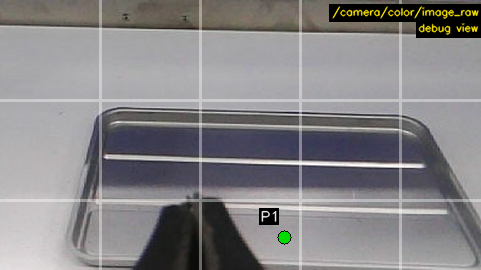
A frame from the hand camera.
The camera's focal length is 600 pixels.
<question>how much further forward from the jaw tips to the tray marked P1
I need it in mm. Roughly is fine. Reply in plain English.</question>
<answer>The along-axis distance from the fingertips to the tray marked P1 works out to 194 mm.</answer>
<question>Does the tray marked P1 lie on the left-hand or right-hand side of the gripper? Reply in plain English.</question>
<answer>To grasp the tray marked P1, the jaws have to slide right.</answer>
